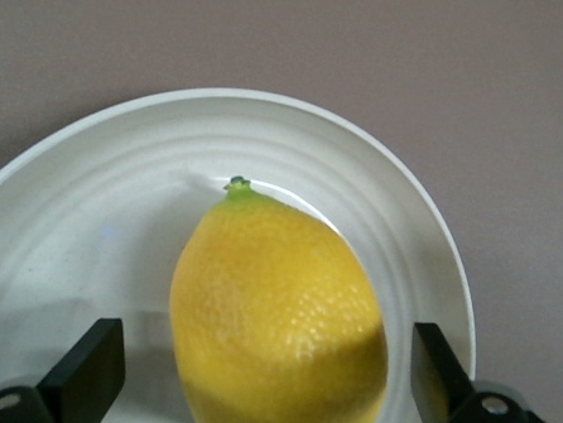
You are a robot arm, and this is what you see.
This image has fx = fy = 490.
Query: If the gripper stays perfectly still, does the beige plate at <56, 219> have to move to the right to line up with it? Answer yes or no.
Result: Yes.
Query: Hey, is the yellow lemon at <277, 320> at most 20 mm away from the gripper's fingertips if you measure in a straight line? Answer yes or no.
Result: No.
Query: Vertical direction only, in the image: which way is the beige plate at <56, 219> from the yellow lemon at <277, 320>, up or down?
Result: Up.
